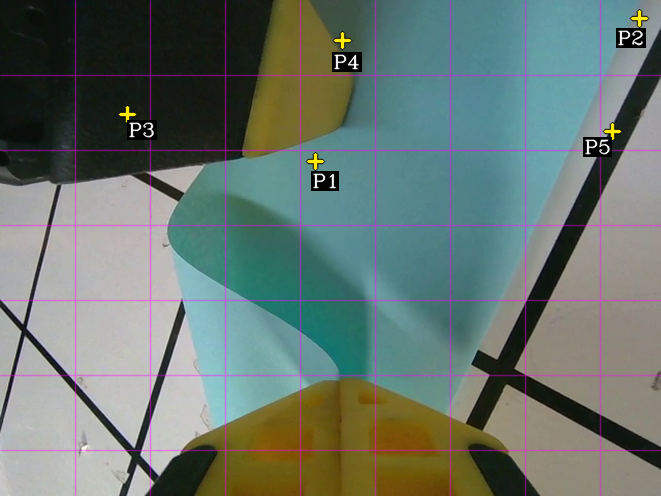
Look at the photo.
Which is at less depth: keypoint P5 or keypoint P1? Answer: keypoint P5
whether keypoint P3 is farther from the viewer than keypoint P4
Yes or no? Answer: no
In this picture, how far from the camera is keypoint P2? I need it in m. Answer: 0.080 metres
